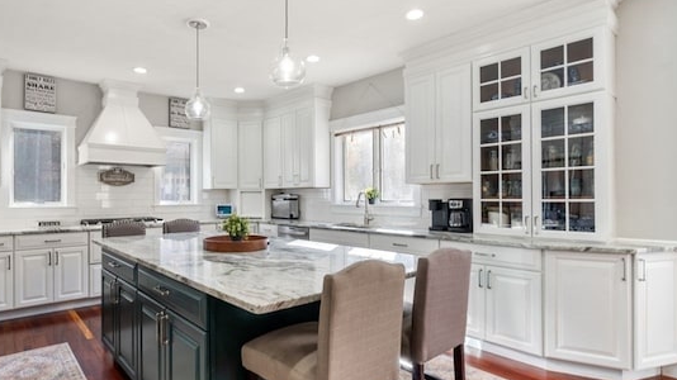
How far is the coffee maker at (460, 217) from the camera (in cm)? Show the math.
Edges: (460, 198), (460, 232)
Actual size: about 31.7 cm
Apparent size = 232 - 198 = 34 px
Focal length: about 410 px
Distance = focal length * actual size / apparent size = 410 * 31.7 / 34 = 382.3 cm
